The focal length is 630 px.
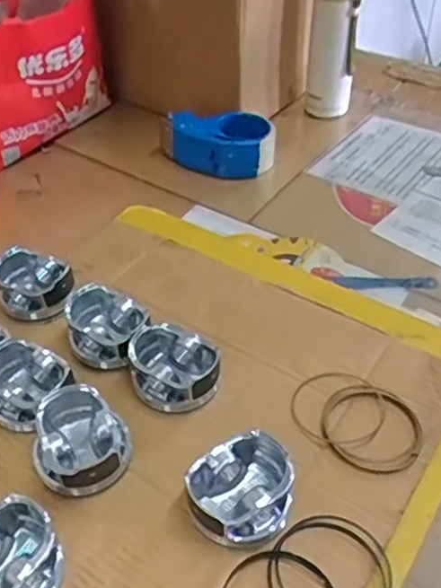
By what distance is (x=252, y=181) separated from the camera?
85.8 centimetres

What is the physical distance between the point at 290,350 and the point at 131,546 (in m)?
0.25

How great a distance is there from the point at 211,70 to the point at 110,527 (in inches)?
25.22

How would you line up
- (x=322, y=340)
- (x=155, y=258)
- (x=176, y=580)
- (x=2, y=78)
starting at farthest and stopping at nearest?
(x=2, y=78) → (x=155, y=258) → (x=322, y=340) → (x=176, y=580)

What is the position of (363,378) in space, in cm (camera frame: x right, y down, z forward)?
(13.8, 8.2, 61.9)

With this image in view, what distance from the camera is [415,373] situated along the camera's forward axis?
626 millimetres

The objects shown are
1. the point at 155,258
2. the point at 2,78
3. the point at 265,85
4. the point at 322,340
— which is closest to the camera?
the point at 322,340

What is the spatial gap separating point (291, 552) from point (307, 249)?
1.240ft

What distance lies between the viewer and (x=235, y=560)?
1.608 feet

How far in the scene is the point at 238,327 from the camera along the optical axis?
67.1cm

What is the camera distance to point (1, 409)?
57.5 centimetres

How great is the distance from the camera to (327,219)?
2.684ft

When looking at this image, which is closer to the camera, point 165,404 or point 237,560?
point 237,560

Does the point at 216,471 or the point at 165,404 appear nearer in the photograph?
the point at 216,471

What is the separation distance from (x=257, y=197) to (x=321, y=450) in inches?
15.89

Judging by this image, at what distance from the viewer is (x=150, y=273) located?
723mm

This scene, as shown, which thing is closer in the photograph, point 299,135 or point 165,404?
point 165,404

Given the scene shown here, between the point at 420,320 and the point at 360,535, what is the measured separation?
0.27 metres

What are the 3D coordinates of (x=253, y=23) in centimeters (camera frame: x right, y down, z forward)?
(4.3, -35.5, 83.1)

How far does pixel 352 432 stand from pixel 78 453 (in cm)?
24.8

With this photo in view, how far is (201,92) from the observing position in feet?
3.05

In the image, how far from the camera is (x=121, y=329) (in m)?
0.65

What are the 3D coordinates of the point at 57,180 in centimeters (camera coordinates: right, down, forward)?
(-23.2, -16.0, 87.6)
